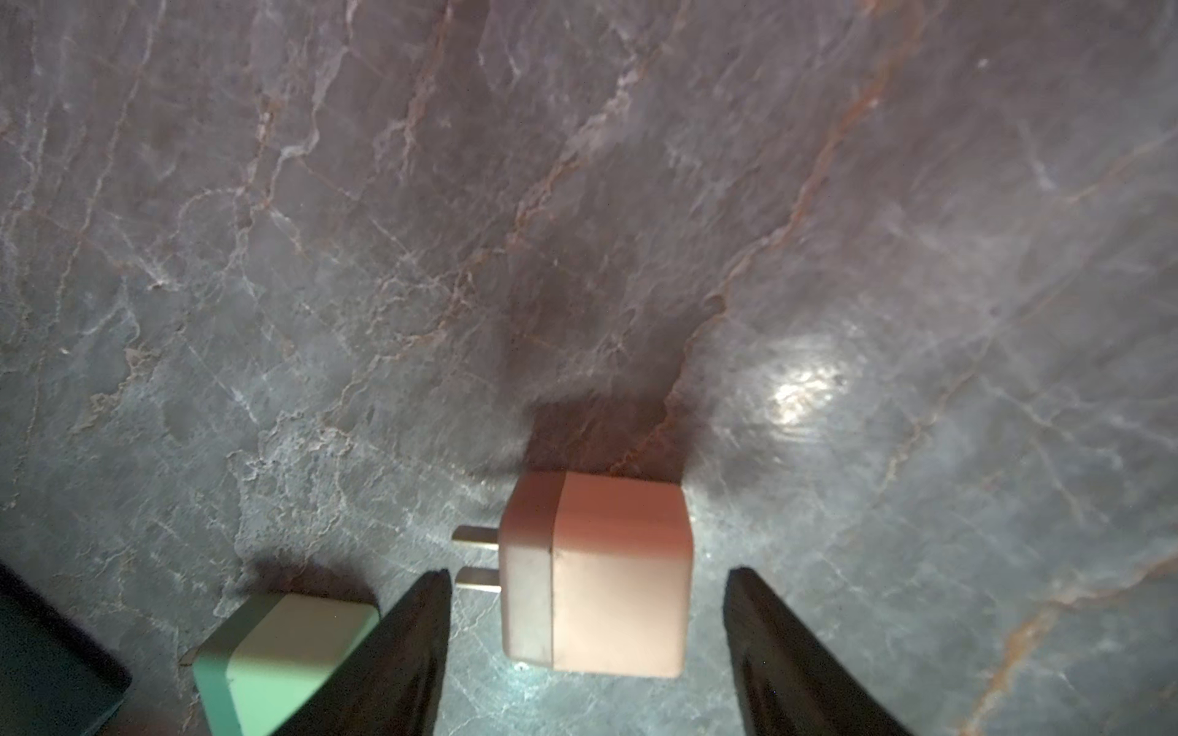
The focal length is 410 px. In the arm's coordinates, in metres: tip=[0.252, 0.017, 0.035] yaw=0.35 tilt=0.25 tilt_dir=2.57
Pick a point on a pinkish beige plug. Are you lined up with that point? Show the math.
Pinkish beige plug: pixel (618, 562)
Spot straight below the gripper: (585, 592)
Error right in the image ≈ 0.008 m
Error up in the image ≈ 0.009 m
Image right, in the arm's axes = (cos(yaw), sin(yaw)) = (cos(0.35), sin(0.35)) = (0.939, 0.343)
Image up, in the arm's axes = (-sin(yaw), cos(yaw)) = (-0.343, 0.939)
Move = error right * image right + error up * image up = 0.008 * (0.939, 0.343) + 0.009 * (-0.343, 0.939) = (0.004, 0.011) m
Target = tip + move = (0.252, 0.017) + (0.004, 0.011) = (0.256, 0.028) m
Distance to move = sqrt(0.004^2 + 0.011^2) = 0.012 m
Lined up (within 0.02 m)? 0.012 < 0.02, so yes
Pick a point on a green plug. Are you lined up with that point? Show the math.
Green plug: pixel (280, 655)
Spot straight below the gripper: (585, 592)
Error right in the image ≈ -0.091 m
Error up in the image ≈ -0.037 m
Image right, in the arm's axes = (cos(yaw), sin(yaw)) = (cos(0.35), sin(0.35)) = (0.939, 0.343)
Image up, in the arm's axes = (-sin(yaw), cos(yaw)) = (-0.343, 0.939)
Move = error right * image right + error up * image up = -0.091 * (0.939, 0.343) + (-0.037) * (-0.343, 0.939) = (-0.073, -0.066) m
Target = tip + move = (0.252, 0.017) + (-0.073, -0.066) = (0.179, -0.049) m
Distance to move = sqrt((-0.073)^2 + (-0.066)^2) = 0.098 m
Lined up (within 0.02 m)? 0.098 >= 0.02, so no
